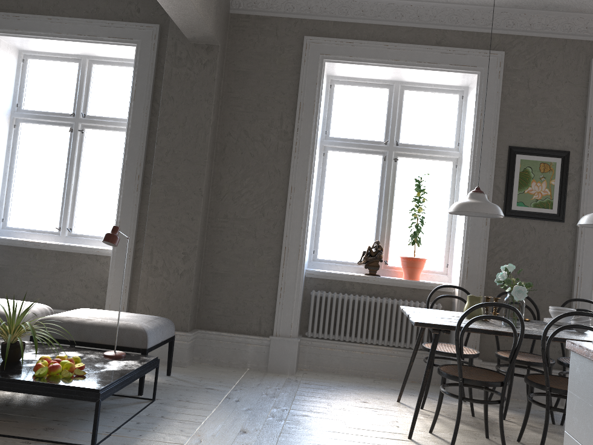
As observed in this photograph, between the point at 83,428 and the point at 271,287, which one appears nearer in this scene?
the point at 83,428

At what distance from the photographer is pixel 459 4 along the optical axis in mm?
4500

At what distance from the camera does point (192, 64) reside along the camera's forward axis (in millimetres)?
4691

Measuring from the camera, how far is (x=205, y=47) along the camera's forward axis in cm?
469

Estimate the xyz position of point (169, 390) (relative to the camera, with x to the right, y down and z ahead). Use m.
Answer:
(-0.90, 1.20, 3.87)

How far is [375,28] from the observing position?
4745mm

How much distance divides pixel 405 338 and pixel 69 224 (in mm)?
3415

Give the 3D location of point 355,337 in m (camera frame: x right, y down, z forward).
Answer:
(0.53, 1.03, 4.78)

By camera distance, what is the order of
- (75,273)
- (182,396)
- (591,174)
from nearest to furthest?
1. (182,396)
2. (591,174)
3. (75,273)

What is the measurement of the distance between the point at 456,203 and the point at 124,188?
9.58 feet

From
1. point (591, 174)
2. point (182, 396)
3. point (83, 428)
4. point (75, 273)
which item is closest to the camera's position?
point (83, 428)

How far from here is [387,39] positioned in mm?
4727

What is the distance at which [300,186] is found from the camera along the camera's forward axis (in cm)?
472

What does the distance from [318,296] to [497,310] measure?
1528 mm

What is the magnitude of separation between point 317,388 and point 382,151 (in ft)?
7.39

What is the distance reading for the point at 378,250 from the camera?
4881mm

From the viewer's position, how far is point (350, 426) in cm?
343

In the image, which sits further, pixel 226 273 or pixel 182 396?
pixel 226 273

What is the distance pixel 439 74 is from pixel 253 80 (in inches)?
65.9

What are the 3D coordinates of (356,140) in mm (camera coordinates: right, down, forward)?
(580, -788, 5106)

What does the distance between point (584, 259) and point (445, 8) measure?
246 centimetres

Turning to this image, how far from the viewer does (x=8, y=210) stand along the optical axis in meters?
5.43
